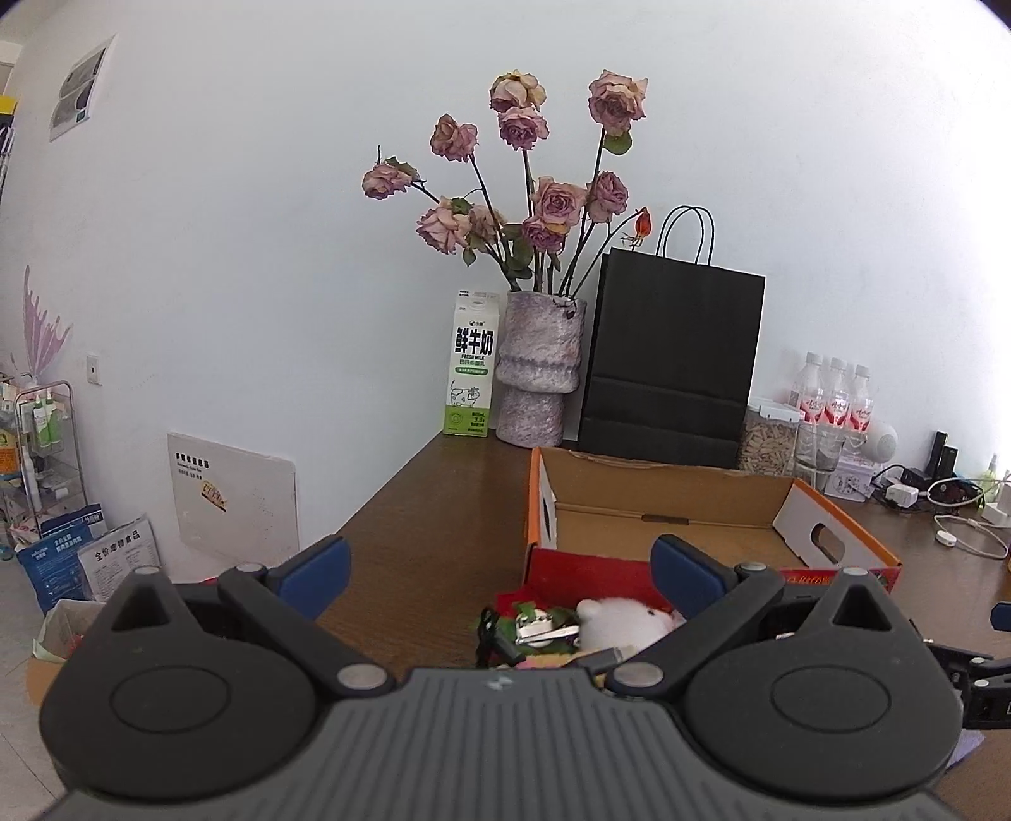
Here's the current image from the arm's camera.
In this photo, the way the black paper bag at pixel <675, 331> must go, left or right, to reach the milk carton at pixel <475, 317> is left.
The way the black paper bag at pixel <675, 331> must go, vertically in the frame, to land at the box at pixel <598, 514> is down.
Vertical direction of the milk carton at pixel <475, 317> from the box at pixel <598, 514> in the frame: up
